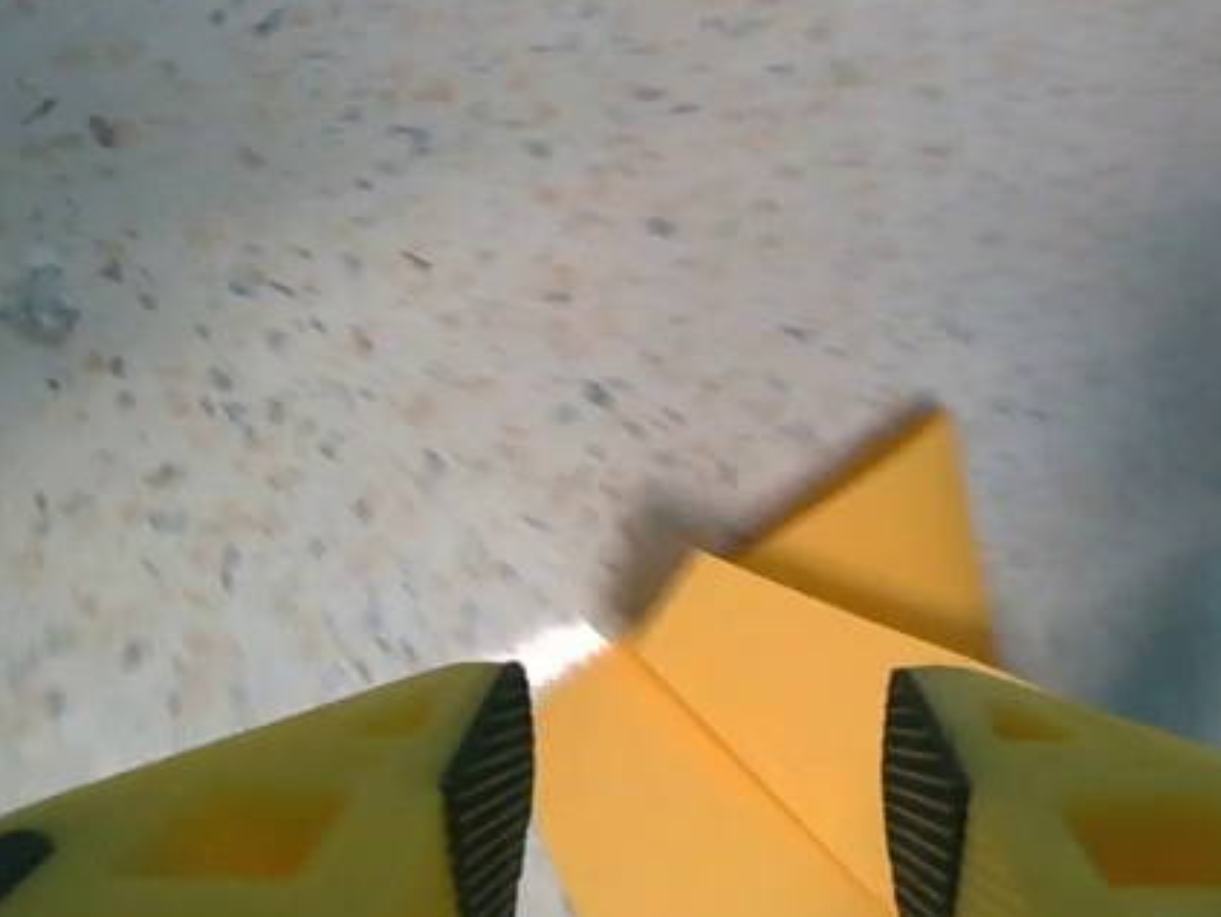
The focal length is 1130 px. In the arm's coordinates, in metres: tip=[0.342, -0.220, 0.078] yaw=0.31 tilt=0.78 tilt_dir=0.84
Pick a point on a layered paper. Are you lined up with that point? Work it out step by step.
Layered paper: at (808, 629)
Going straight down, the gripper lands at: (373, 530)
Offset right in the image ≈ 0.075 m
Offset up in the image ≈ -0.031 m
Image right, in the arm's axes = (cos(yaw), sin(yaw)) = (cos(0.31), sin(0.31)) = (0.952, 0.305)
Image up, in the arm's axes = (-sin(yaw), cos(yaw)) = (-0.305, 0.952)
Move = offset right × image right + offset up × image up = 0.075 × (0.952, 0.305) + (-0.031) × (-0.305, 0.952) = (0.081, -0.007) m
New position = tip + move = (0.342, -0.220) + (0.081, -0.007) = (0.423, -0.227) m
Distance to move = √(0.081² + (-0.007)²) = 0.081 m
Lined up (within 0.02 m)? 0.081 ≥ 0.02, so no
